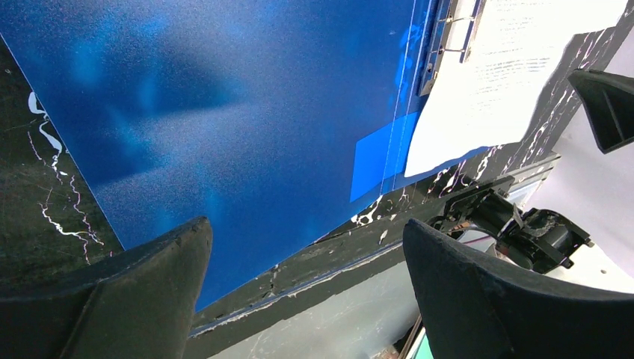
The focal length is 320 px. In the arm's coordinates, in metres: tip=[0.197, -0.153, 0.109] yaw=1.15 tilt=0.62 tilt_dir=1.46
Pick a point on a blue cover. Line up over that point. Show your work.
Blue cover: pixel (217, 100)
Where the gripper would land: (226, 133)
Gap right in the image ≈ -0.002 m
Gap up in the image ≈ 0.023 m
Image right, in the arm's axes = (cos(yaw), sin(yaw)) = (cos(1.15), sin(1.15)) = (0.408, 0.913)
Image up, in the arm's axes = (-sin(yaw), cos(yaw)) = (-0.913, 0.408)
Move = gap right · image right + gap up · image up = -0.002 · (0.408, 0.913) + 0.023 · (-0.913, 0.408) = (-0.022, 0.008) m
Goal = tip + move = (0.197, -0.153) + (-0.022, 0.008) = (0.175, -0.145) m
Length of the move = √((-0.022)² + 0.008²) = 0.023 m
Lined up before the move (within 0.02 m)? 0.023 ≥ 0.02, so no
